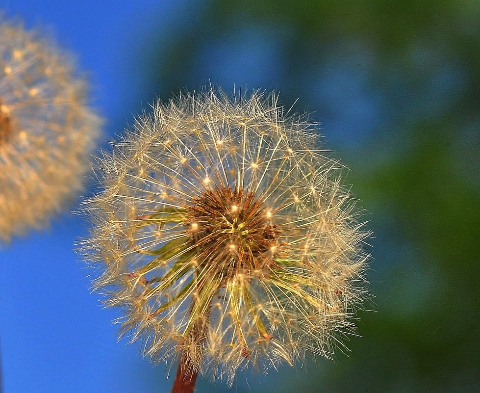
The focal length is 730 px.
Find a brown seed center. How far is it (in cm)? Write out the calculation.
Position in the image: (232, 230)
Edges: (193, 203), (272, 259)
Span in the image = √((272 - 193)² + (259 - 203)²) = 97 px
True span ≈ 1.5 cm
Distance = focal length × true span / span in the image = 730 × 1.5 / 97 = 11.3 cm
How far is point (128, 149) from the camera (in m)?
0.118
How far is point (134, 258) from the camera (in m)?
0.110
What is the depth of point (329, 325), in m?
0.110
